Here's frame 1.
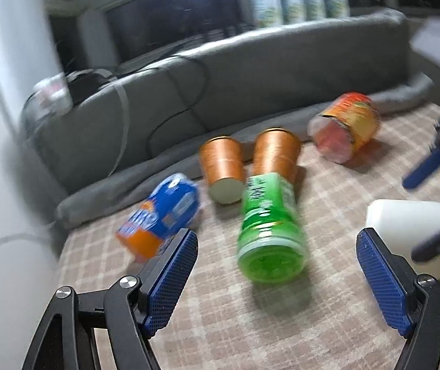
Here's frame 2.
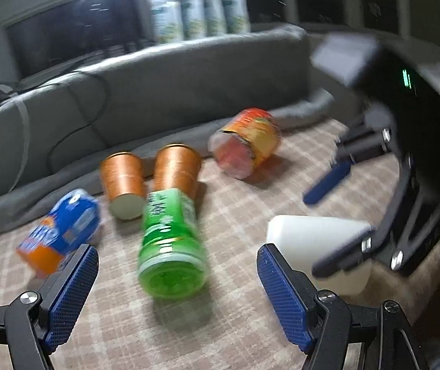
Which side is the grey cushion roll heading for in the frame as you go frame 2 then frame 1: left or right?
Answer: Right
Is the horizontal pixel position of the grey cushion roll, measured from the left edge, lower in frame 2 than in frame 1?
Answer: Yes
